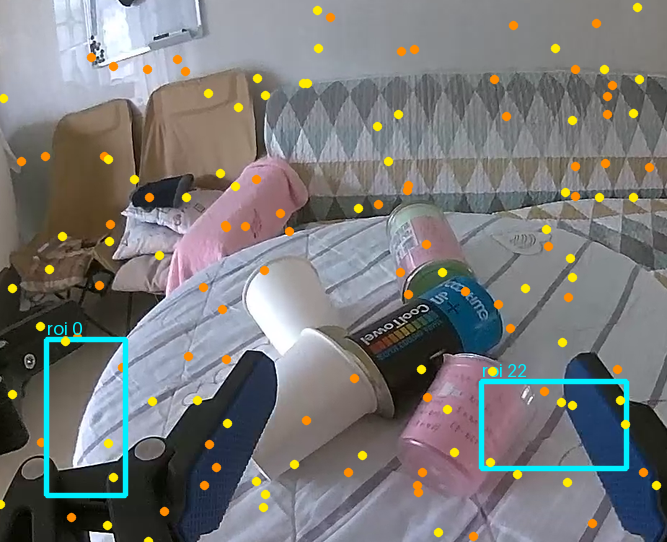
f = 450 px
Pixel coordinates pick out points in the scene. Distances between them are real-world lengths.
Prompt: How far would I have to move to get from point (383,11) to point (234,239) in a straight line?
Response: approximately 95.6 centimetres

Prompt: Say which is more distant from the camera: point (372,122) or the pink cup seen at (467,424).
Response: point (372,122)

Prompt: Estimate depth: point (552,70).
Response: approximately 131.4 centimetres

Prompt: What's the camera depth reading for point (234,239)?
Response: approximately 104.1 centimetres

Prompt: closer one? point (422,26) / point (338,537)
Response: point (338,537)

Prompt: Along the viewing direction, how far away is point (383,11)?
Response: approximately 134.8 centimetres

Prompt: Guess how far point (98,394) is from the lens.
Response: approximately 36.5 centimetres

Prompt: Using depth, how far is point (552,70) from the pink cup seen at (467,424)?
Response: approximately 151.5 centimetres

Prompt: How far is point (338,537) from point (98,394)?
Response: approximately 26.6 centimetres

